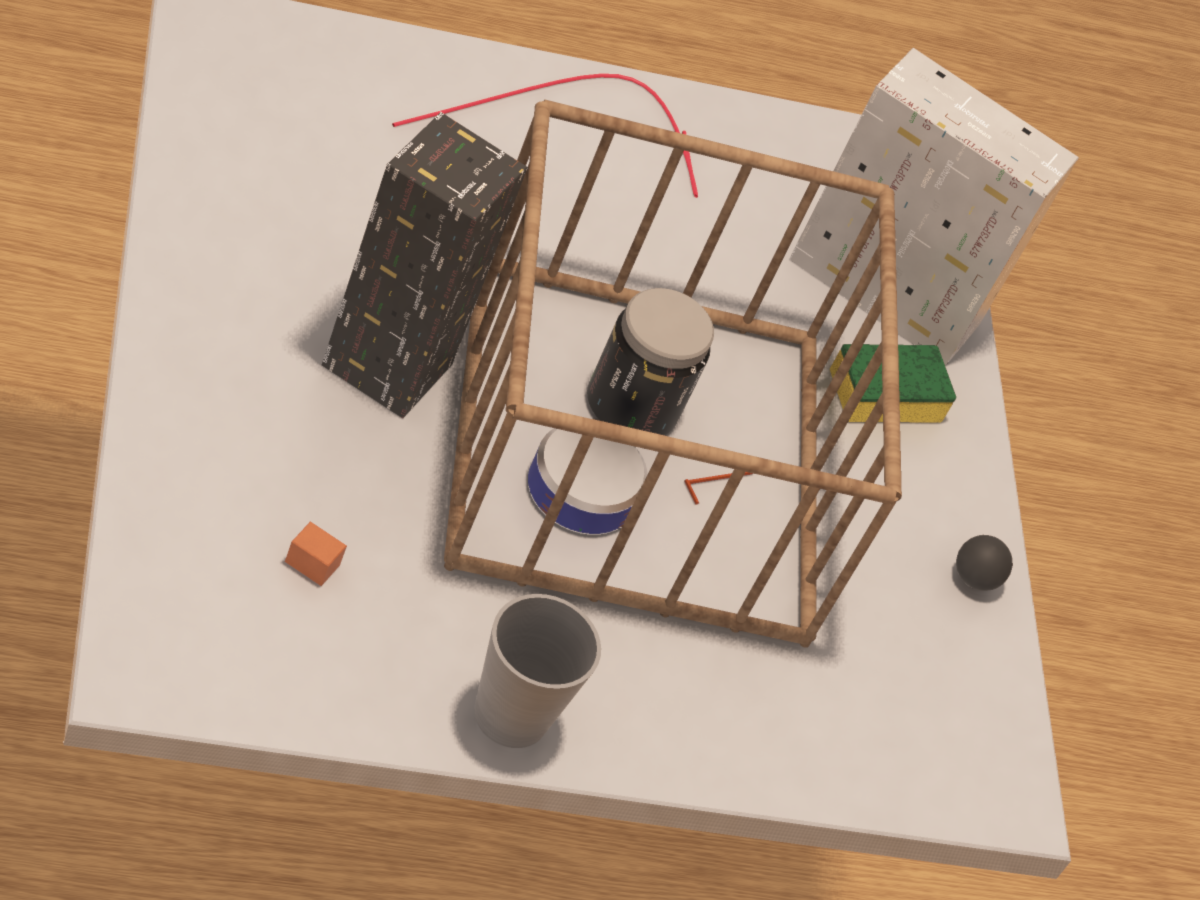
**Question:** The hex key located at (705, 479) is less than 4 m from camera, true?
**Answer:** Yes.

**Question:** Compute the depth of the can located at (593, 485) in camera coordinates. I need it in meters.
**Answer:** ~2.02 m.

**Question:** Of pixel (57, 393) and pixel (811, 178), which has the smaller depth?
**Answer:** Pixel (811, 178).

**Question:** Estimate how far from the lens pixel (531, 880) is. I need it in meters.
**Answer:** ~2.87 m.

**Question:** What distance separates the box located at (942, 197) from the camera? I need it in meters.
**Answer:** ~2.16 m.

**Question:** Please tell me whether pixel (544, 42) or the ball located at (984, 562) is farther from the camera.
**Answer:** Pixel (544, 42).

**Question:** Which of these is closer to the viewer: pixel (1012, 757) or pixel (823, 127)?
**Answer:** Pixel (1012, 757).

